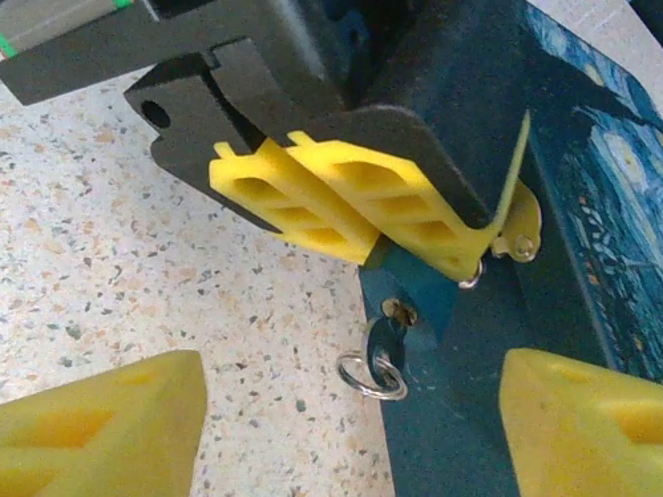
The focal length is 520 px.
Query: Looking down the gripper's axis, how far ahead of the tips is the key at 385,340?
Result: That'd be 1.2 cm.
